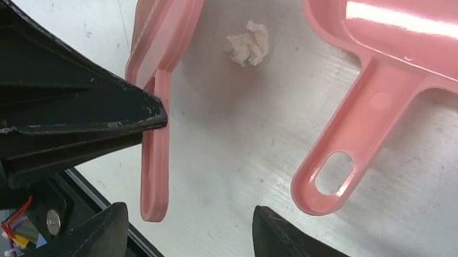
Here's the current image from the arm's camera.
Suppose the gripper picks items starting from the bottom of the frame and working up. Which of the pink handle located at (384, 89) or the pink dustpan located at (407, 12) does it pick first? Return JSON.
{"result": "the pink handle"}

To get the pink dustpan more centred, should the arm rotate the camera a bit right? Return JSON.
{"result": "yes"}

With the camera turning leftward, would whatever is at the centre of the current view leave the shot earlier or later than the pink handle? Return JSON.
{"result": "later"}

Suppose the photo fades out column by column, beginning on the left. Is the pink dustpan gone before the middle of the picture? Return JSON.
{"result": "no"}

